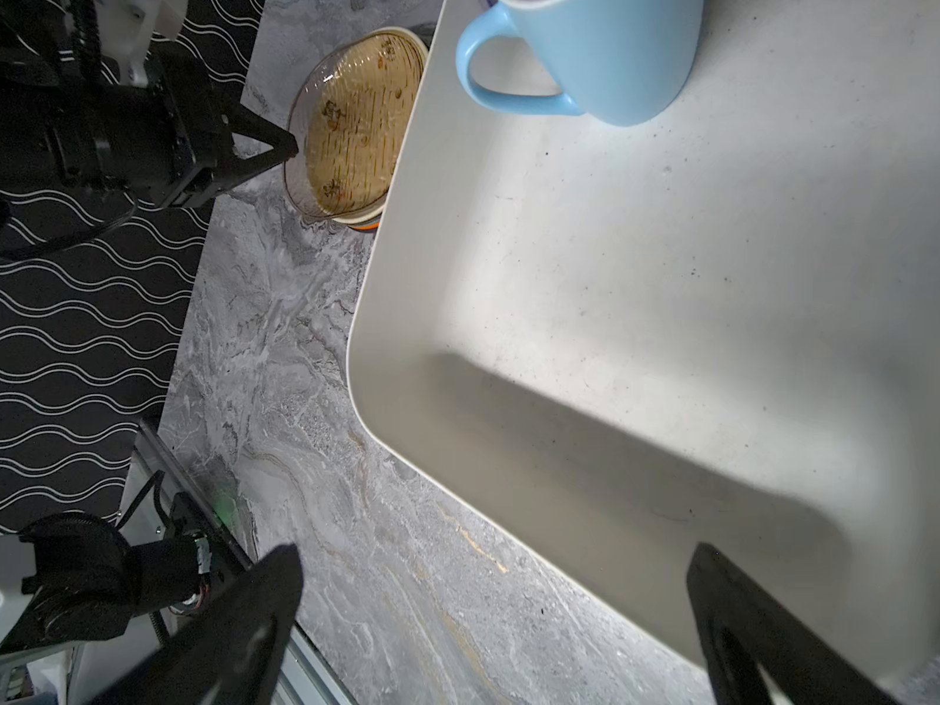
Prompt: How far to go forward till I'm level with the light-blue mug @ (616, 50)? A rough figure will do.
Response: For the fingertips to be even with the light-blue mug @ (616, 50), the arm must advance 6 inches.

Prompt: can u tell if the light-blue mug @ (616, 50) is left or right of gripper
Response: Relative to the gripper, the light-blue mug @ (616, 50) is on the right.

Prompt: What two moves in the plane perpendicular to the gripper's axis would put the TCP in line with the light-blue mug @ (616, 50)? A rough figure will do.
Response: The alignment correction needed for the light-blue mug @ (616, 50) in the tool frame is 2 inches to the right and 5 inches up.

